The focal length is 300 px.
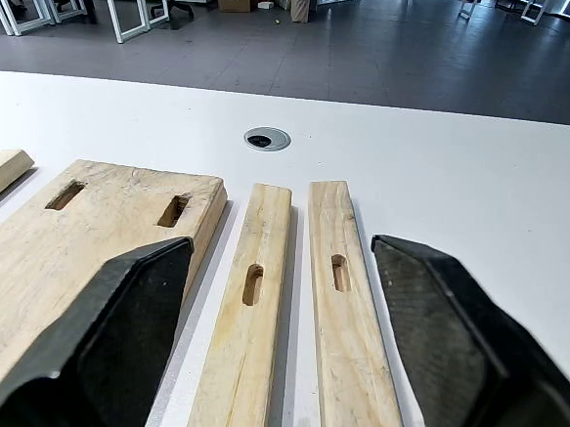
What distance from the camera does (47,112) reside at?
1.269ft

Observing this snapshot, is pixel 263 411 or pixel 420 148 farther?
pixel 420 148

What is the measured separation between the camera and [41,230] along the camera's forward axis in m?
0.205

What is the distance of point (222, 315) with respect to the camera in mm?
168

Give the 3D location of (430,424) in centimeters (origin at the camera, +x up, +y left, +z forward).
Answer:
(-4.8, -3.3, 6.5)

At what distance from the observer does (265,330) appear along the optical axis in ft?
0.529

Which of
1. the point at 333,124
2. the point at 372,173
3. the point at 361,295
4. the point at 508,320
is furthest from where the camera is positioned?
the point at 333,124

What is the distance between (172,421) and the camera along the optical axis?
147 mm

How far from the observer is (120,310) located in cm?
6.1

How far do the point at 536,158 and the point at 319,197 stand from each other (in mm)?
303

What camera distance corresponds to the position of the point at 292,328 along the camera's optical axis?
187 millimetres

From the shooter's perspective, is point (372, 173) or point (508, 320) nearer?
point (508, 320)

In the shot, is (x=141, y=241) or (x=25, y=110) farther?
(x=25, y=110)

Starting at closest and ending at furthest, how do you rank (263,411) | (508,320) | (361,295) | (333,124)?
(508,320) → (263,411) → (361,295) → (333,124)

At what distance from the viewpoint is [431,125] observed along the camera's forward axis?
1.357 ft

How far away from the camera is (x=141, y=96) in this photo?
0.437 m

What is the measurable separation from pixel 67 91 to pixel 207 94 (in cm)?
19.9

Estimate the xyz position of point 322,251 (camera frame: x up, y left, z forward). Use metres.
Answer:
(-0.027, -0.026, 0.208)

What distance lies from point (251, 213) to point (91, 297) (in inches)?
6.85

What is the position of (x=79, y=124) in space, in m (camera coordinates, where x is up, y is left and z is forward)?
(0.108, 0.251, 0.370)

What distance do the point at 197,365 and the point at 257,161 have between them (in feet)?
0.713

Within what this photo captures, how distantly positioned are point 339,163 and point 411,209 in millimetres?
94

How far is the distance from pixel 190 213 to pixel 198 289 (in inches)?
2.27
